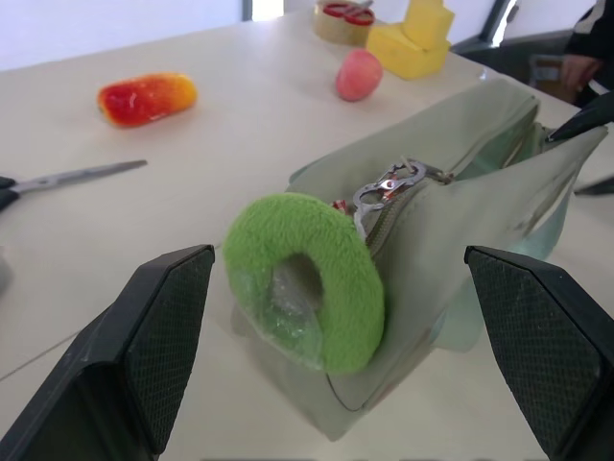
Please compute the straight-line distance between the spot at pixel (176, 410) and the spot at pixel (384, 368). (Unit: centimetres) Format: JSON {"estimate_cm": 10.3}
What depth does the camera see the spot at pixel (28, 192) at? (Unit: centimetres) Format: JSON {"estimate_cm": 33.5}
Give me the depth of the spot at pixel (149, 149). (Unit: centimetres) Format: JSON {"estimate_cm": 40.0}
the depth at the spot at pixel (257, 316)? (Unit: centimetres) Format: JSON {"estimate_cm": 15.3}
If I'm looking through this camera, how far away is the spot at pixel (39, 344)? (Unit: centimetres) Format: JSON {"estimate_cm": 24.7}
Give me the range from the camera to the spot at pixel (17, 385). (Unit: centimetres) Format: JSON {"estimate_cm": 22.8}
